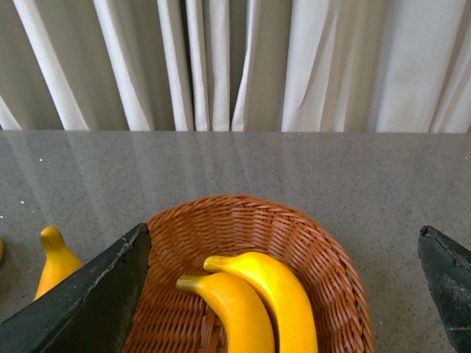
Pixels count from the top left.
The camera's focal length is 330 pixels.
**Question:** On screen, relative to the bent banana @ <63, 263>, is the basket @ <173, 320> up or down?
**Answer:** Down

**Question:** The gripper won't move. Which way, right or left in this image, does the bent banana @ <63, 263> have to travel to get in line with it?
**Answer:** Right

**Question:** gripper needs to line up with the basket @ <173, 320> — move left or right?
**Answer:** Left

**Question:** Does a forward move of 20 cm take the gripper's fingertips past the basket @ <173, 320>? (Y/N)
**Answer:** Y

